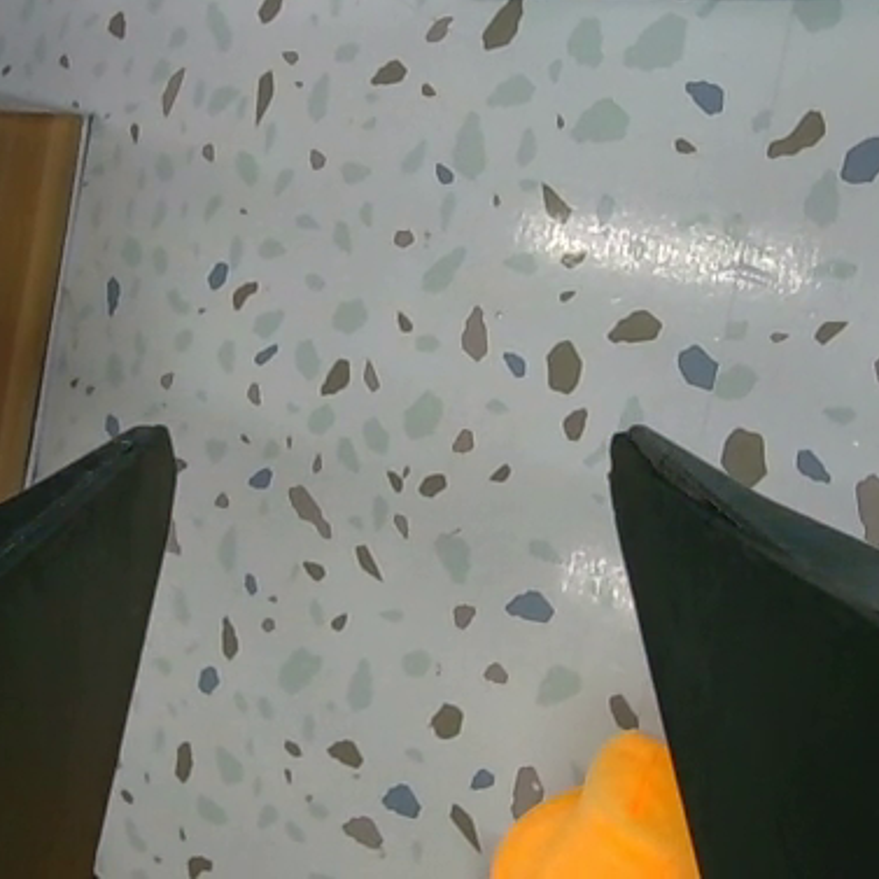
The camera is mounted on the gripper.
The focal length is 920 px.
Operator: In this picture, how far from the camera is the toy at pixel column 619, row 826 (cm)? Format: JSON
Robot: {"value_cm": 23.4}
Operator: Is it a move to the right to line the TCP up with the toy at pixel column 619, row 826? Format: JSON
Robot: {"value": true}
